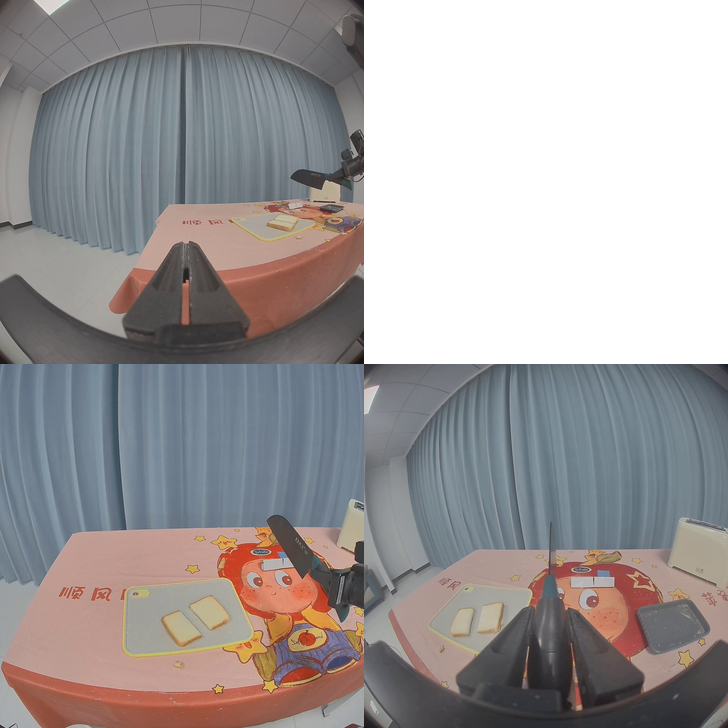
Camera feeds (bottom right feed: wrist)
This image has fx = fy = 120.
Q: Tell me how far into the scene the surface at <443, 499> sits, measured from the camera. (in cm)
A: 138.0 cm, roughly.
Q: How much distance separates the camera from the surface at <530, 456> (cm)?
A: Somewhere near 87.4 cm.
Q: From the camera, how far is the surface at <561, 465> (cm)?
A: It's 82.3 cm away.
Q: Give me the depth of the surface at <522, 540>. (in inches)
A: About 46.4 in from the camera.
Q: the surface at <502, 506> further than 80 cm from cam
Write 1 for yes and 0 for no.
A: 1
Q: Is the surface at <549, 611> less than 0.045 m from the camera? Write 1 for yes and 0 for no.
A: 0
